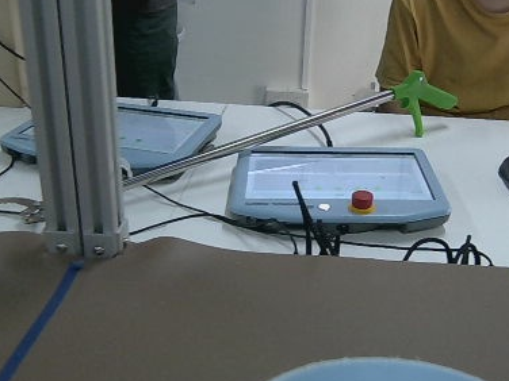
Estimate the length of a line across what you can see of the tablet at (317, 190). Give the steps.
Real size: about 31.0 cm
Edge pixels: (229, 190), (441, 190)
Size in the image = 441 - 229 = 212 px
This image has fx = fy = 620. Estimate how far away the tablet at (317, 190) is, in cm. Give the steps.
Distance from the camera = focal length * real size / size in the image = 620 * 31.0 / 212 = 90.7 cm
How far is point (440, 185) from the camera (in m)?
0.988
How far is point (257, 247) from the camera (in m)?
0.778
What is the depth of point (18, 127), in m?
1.033
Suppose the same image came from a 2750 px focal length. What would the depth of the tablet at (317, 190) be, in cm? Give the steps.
Distance from the camera = focal length * real size / size in the image = 2750 * 31.0 / 212 = 402.1 cm
